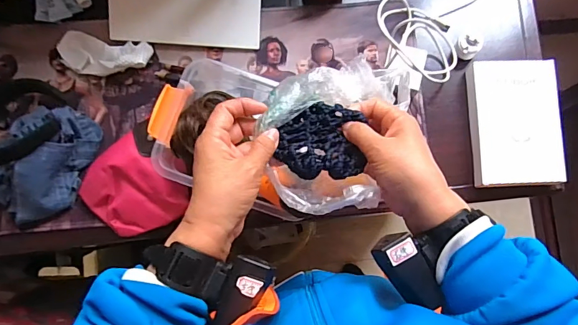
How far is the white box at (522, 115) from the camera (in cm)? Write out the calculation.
Edges: (515, 60), (515, 187)
Real size ≈ 17.3 cm
Size in the image = 187 − 60 = 127 px
Focal length ≈ 400 px
Distance from the camera = focal length × real size ÷ size in the image = 400 × 17.3 ÷ 127 = 54.5 cm
